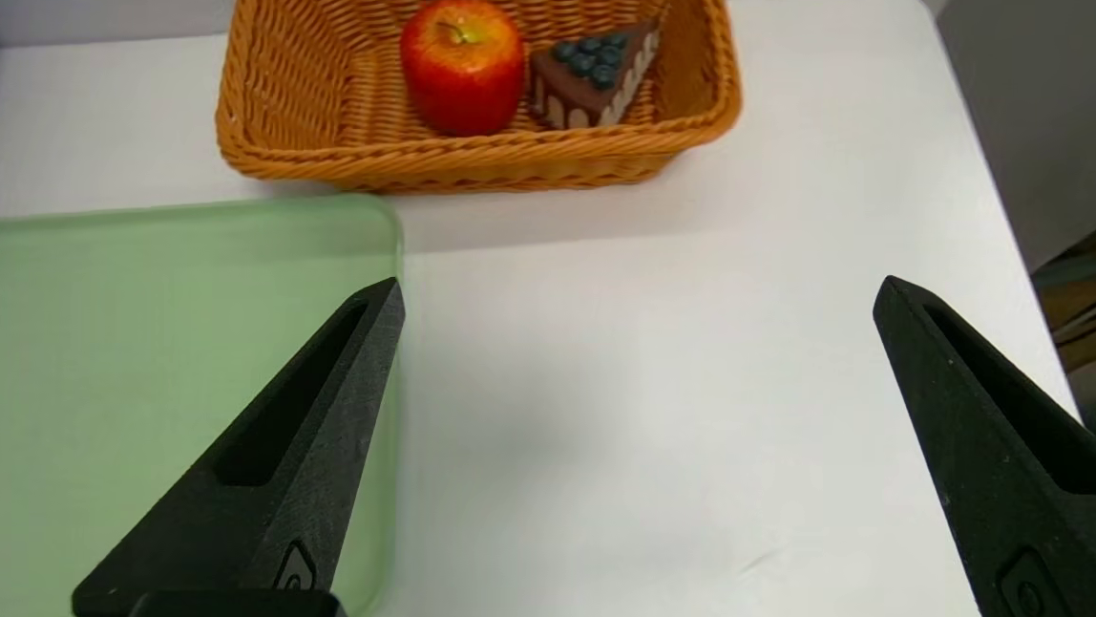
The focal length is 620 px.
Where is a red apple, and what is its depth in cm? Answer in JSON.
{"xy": [461, 44], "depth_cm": 36.7}
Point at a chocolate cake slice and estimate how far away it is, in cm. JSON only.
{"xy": [589, 70], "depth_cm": 38.3}
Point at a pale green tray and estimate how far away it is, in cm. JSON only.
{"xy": [143, 308], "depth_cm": 39.5}
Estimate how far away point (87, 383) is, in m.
0.377
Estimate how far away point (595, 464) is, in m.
0.355
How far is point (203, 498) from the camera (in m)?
0.070
